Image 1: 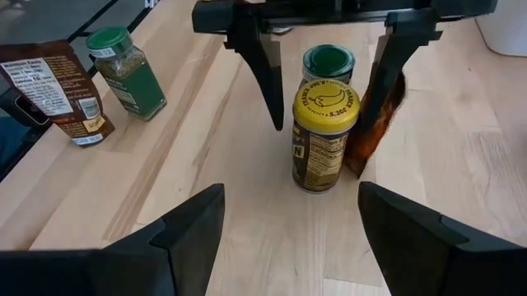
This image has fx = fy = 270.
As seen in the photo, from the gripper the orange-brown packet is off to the left.
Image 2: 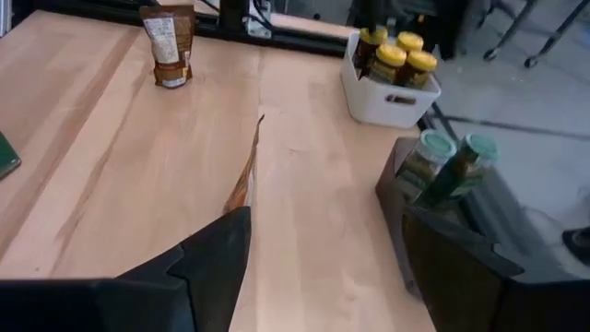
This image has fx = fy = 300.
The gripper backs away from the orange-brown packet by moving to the right.
